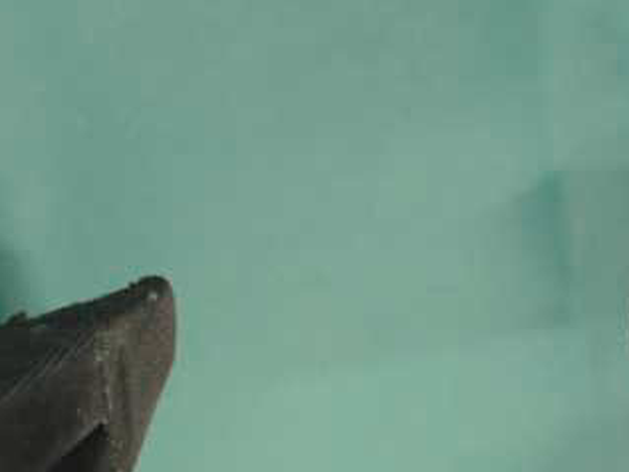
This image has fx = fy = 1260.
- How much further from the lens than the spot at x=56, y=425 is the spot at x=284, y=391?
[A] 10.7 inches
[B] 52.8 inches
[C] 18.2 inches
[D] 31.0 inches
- [A]
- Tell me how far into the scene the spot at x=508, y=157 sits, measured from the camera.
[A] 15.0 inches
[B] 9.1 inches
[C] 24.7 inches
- [A]
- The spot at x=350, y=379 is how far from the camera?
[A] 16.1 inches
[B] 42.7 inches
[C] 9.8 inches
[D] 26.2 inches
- [A]
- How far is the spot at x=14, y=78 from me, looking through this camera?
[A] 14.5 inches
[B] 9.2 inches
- [A]
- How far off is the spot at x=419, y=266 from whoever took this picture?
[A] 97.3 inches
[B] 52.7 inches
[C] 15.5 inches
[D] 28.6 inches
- [C]
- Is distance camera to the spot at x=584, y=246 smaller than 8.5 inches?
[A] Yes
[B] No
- [B]
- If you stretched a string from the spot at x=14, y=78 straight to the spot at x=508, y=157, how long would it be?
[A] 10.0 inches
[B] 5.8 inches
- [B]
